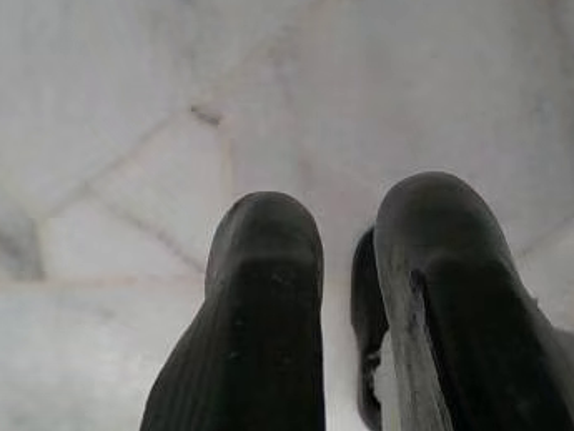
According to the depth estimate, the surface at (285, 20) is 64.2 centimetres from the camera.
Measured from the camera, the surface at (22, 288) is 67.7 centimetres away.
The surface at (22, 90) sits 67.0 centimetres from the camera.
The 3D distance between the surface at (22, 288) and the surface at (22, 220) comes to 6.7 centimetres.
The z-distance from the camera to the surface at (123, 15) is 65.7 centimetres.
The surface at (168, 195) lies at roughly 66.0 centimetres from the camera.
